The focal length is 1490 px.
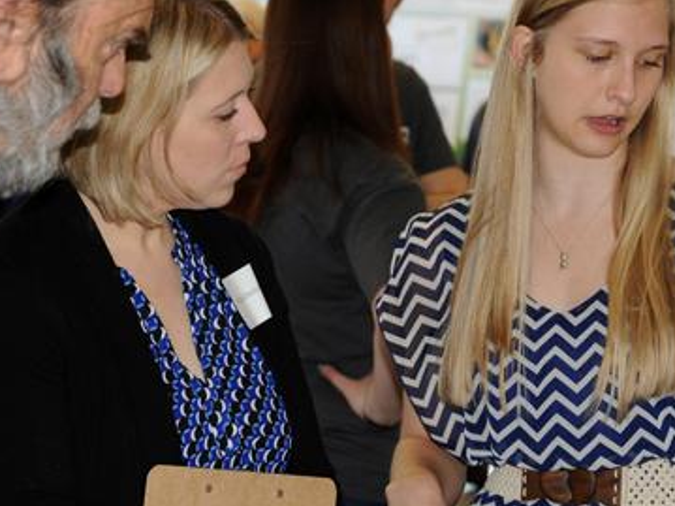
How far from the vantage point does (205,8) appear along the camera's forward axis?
1920 mm

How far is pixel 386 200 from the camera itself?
2689 mm

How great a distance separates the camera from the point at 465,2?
6651mm

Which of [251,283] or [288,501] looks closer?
[288,501]

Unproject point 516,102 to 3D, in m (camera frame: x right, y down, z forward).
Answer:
(0.25, -0.21, 2.09)

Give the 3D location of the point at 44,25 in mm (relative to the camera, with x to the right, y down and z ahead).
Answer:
(-258, -200, 1317)

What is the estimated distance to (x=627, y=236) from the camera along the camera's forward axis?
1977mm

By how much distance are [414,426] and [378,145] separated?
819 mm

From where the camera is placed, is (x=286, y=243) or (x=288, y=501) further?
(x=286, y=243)

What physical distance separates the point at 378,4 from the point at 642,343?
1223 millimetres

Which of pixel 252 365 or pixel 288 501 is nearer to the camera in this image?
pixel 288 501

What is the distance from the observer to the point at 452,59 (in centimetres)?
657

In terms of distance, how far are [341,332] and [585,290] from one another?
83 cm

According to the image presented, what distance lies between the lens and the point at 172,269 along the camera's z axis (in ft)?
6.39

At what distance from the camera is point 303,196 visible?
2.75 metres

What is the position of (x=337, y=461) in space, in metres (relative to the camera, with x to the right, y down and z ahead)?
(0.00, 0.37, 2.69)

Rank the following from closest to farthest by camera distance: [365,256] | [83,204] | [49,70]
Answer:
[49,70]
[83,204]
[365,256]

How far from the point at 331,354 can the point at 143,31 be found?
139cm

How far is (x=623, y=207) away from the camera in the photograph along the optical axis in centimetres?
202

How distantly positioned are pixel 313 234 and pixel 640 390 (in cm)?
97

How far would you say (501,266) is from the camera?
6.63ft

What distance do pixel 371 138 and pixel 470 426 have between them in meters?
0.92

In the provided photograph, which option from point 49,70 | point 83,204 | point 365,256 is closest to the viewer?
point 49,70
